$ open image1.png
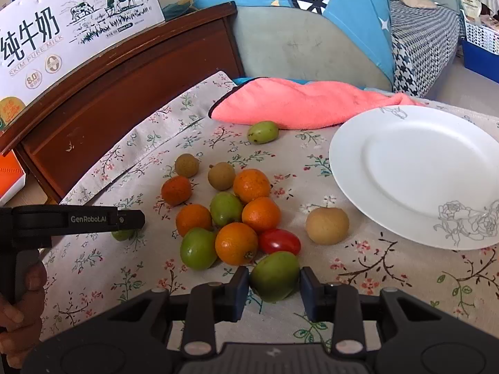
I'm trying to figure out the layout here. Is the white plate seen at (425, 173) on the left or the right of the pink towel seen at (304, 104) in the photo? right
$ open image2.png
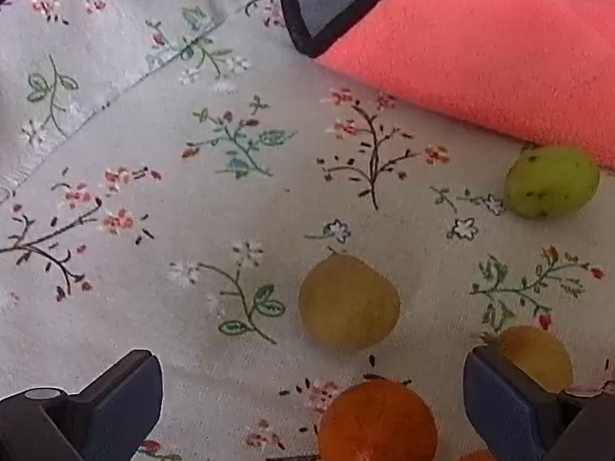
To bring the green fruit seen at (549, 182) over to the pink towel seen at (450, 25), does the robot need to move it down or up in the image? up
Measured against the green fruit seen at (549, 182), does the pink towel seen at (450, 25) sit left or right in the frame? left
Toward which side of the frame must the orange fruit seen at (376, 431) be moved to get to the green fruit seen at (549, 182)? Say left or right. right
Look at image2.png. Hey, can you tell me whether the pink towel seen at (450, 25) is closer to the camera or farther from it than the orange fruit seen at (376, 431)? farther
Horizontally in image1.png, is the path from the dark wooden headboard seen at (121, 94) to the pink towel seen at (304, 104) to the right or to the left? right
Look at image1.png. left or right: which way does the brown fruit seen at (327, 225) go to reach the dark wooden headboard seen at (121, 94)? left
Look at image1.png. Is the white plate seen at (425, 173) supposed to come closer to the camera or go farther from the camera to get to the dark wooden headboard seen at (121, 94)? farther
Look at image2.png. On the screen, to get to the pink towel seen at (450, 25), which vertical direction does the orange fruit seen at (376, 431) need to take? up
